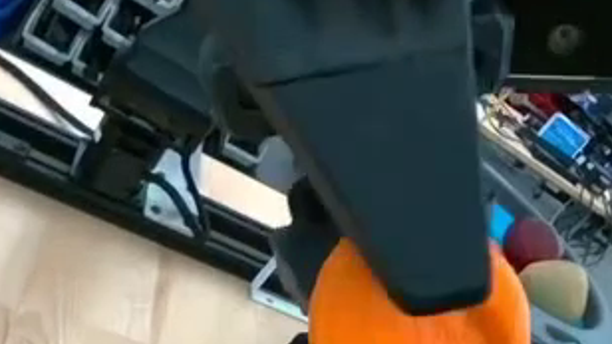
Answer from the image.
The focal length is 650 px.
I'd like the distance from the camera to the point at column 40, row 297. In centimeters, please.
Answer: It's 44.2 cm away.
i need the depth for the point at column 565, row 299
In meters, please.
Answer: It's roughly 0.415 m from the lens.
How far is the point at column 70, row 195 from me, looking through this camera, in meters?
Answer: Around 0.527 m.
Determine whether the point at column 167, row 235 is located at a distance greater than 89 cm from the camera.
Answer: No
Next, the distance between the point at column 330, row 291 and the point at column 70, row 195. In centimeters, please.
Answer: Close to 47.9 cm.
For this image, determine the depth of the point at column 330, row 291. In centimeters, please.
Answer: It's about 8.7 cm away.
